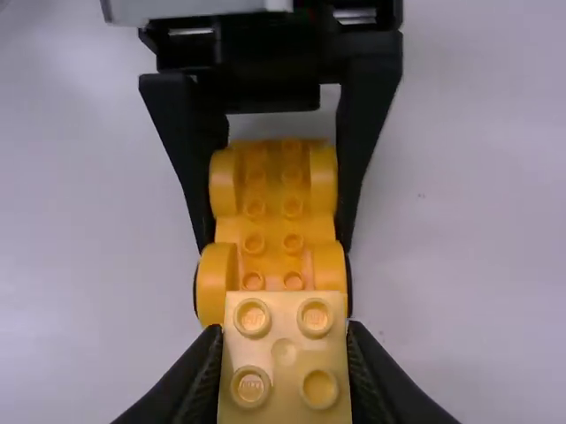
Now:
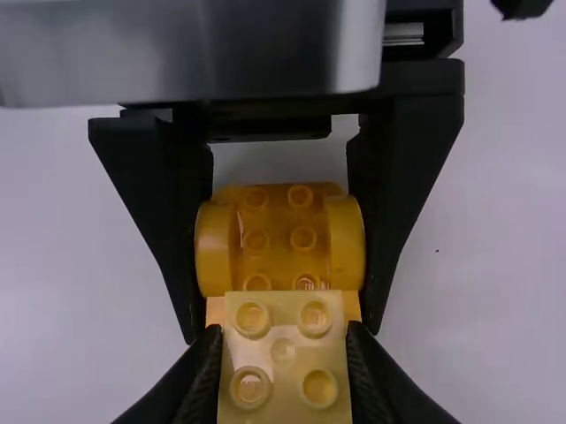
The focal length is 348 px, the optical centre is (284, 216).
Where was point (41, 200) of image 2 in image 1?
[102, 172]
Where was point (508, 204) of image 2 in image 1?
[487, 172]
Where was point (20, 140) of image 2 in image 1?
[85, 127]
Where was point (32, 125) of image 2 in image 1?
[93, 116]
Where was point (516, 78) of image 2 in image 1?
[499, 72]
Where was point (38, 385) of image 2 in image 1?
[105, 305]
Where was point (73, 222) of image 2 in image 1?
[128, 188]
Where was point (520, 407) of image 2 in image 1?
[488, 324]
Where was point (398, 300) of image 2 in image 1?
[391, 245]
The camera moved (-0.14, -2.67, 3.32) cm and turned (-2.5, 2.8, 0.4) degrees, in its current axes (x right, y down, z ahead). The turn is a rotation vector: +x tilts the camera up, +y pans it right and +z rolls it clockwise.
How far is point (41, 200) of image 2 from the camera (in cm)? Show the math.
Match in image 1: (102, 172)
Lens distortion: small
Without the rotation = (102, 172) rotated by (2.5, -2.8, -0.4) degrees = (78, 156)
Shift in y = 156 - 200 = -44 px
Pixels from centre = 156 - 216 = -60 px
Depth = (focal length * move down - pixels from centre * move ahead) / shift = (348 * (-2.67) - (-60) * 3.32) / (-44) = (-929.16 - (-199.2)) / (-44) = -729.96 / (-44) = 16.6 cm
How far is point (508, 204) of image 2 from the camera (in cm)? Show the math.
Match in image 1: (487, 172)
Lens distortion: small
Without the rotation = (487, 172) rotated by (2.5, -2.8, -0.4) degrees = (466, 157)
Shift in y = 157 - 204 = -47 px
Pixels from centre = 157 - 216 = -59 px
Depth = (focal length * move down - pixels from centre * move ahead) / shift = (348 * (-2.67) - (-59) * 3.32) / (-47) = (-929.16 - (-195.88)) / (-47) = -733.28 / (-47) = 15.6 cm
